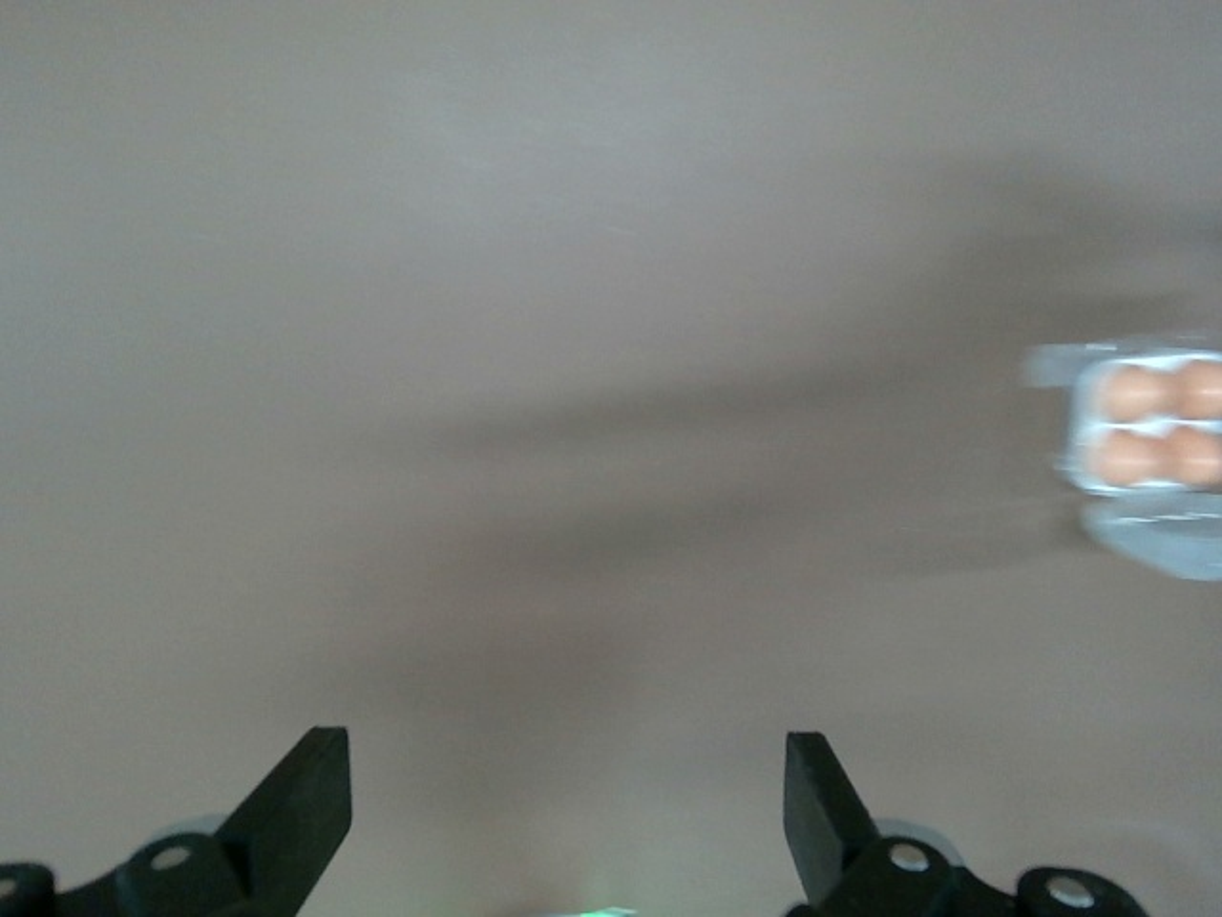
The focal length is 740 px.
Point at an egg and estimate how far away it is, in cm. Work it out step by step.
Pixel: (1135, 392)
Opposite edges: (1098, 393), (1175, 393)
Size in pixels = 1175 - 1098 = 77 px
True size ≈ 5.4 cm
Depth = focal length × true size / size in pixels = 740 × 5.4 / 77 = 51.9 cm
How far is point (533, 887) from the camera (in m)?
0.641
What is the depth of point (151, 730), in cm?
58.7
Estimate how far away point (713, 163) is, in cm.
48.8
